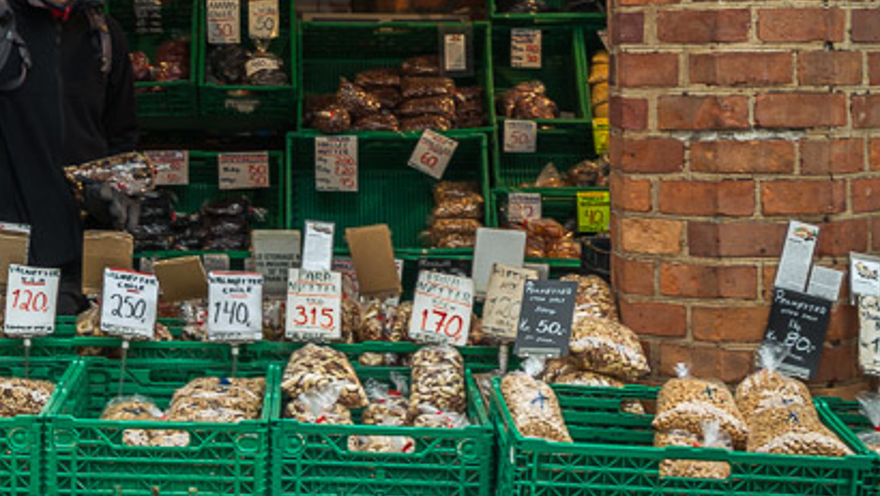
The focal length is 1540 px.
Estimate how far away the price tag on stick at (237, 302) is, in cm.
379.3
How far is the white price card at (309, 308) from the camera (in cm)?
384.4
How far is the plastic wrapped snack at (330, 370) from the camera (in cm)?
340.8
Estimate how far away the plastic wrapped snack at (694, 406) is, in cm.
313.5
